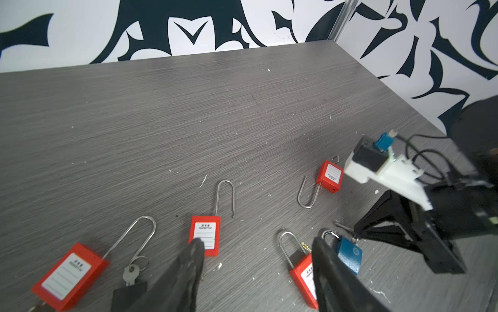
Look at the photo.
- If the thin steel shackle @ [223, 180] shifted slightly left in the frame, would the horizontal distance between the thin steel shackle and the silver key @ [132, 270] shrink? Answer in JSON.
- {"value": "yes"}
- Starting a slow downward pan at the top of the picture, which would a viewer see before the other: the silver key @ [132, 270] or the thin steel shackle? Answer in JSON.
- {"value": "the thin steel shackle"}
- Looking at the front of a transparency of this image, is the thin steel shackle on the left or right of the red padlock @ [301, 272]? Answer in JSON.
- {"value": "left"}
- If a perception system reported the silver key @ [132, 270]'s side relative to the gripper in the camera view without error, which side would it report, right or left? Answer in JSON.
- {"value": "left"}
